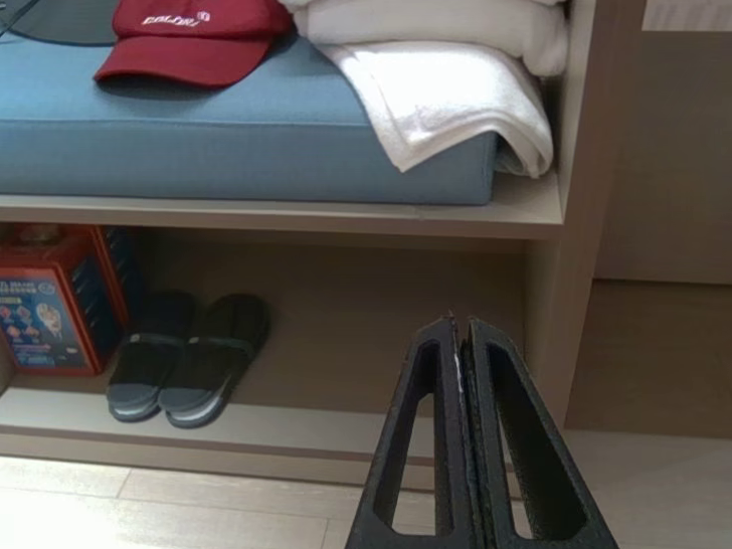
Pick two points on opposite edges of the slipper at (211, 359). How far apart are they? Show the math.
True span ≈ 9.7 cm
Edges: (188, 346), (242, 376)
Apparent span = sqrt((242 - 188)^2 + (376 - 346)^2) = 62 px
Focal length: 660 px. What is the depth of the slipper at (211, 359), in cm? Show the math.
Distance from the camera = focal length * true span / apparent span = 660 * 9.7 / 62 = 103.3 cm
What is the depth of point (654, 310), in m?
1.169
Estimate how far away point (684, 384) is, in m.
1.041
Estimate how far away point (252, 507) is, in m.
0.901
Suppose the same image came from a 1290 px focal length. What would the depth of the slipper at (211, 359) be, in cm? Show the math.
Distance from the camera = focal length * true span / apparent span = 1290 * 9.7 / 62 = 201.8 cm
